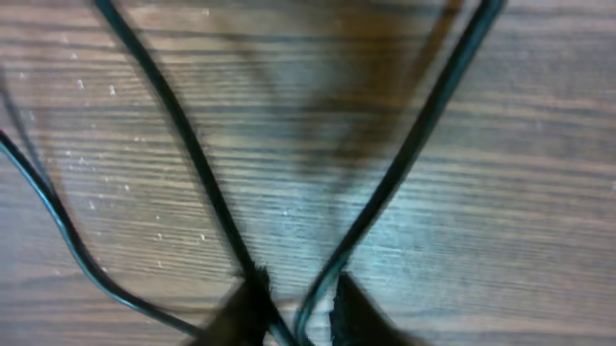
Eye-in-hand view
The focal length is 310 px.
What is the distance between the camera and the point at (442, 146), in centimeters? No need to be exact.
10 centimeters
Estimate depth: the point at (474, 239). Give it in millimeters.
118 millimeters
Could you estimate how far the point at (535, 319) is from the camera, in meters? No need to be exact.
0.13 meters
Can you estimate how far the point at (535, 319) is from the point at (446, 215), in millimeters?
66 millimeters
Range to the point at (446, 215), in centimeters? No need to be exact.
12 centimeters
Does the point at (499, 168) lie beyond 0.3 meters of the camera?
no
